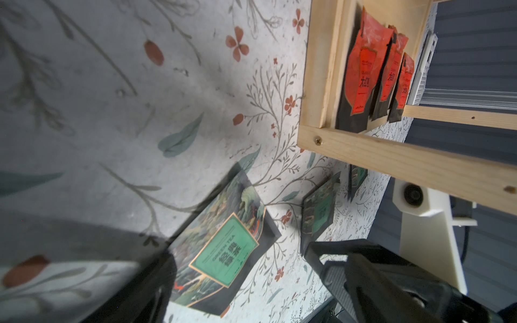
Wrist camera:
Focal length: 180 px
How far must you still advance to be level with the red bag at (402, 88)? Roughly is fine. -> approximately 0.23 metres
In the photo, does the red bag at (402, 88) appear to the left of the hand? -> no
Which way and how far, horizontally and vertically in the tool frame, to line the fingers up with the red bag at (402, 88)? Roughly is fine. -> right by 0.22 metres, up by 0.06 metres
